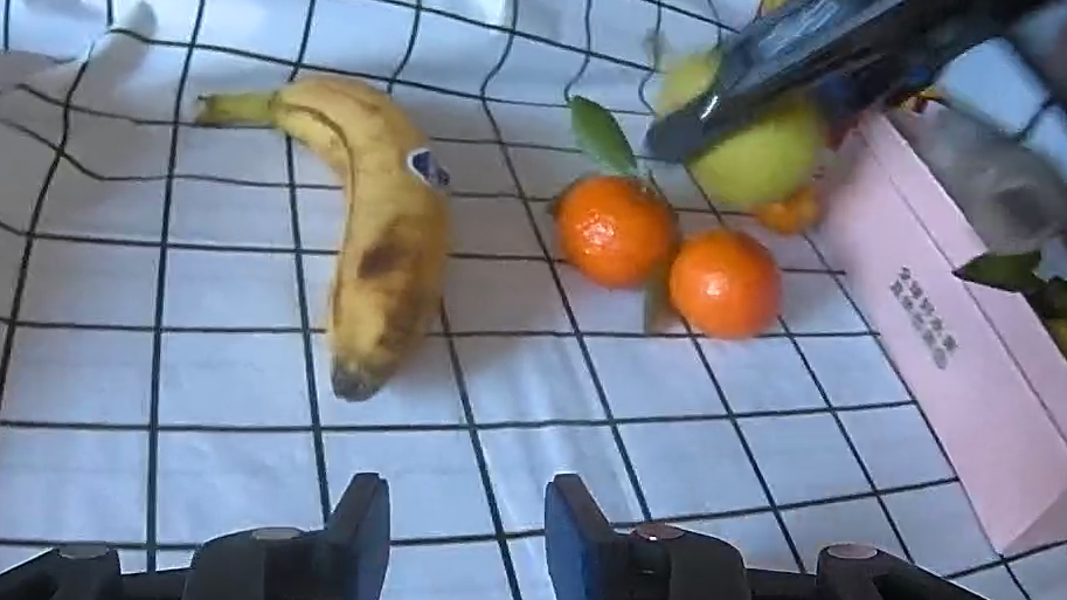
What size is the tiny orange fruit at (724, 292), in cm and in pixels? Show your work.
Real size ≈ 3.9 cm
Endpoints: (724, 228), (724, 337)
Apparent size = 337 − 228 = 109 px
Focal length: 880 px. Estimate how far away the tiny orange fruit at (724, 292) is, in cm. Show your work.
Distance from the camera = focal length × real size ÷ apparent size = 880 × 3.9 ÷ 109 = 31.5 cm
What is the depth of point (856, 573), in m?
0.089
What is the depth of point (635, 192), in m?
0.315
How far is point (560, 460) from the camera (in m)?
0.263
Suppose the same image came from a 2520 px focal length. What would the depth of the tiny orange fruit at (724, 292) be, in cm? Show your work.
Distance from the camera = focal length × real size ÷ apparent size = 2520 × 3.9 ÷ 109 = 90.2 cm
